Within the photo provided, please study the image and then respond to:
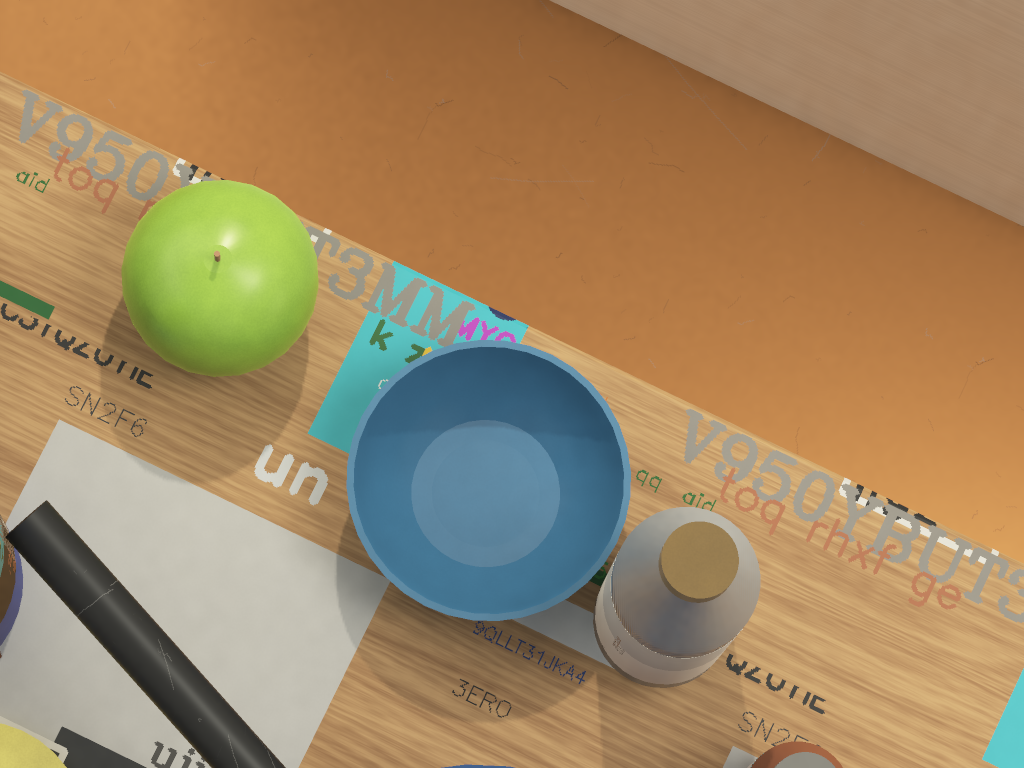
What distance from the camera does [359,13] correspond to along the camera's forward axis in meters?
2.46

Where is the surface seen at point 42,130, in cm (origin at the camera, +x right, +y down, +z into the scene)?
(-20.6, -11.1, 174.1)

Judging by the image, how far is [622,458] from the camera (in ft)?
5.52

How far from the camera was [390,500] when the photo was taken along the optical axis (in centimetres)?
170.6

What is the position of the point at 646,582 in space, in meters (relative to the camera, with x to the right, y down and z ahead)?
(0.053, 0.078, 1.560)

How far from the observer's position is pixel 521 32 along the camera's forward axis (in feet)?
8.07

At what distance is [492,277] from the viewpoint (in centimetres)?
242.9

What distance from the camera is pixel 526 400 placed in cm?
171.5

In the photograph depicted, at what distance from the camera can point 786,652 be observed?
1.71 m

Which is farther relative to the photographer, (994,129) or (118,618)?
(994,129)

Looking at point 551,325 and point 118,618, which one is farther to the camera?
point 551,325

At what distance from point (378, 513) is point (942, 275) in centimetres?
81.9

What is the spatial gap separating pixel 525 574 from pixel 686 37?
30.08 inches

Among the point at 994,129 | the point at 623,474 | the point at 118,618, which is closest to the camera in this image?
the point at 118,618

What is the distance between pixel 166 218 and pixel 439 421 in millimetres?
151

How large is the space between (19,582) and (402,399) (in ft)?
0.59

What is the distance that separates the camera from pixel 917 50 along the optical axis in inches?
87.63
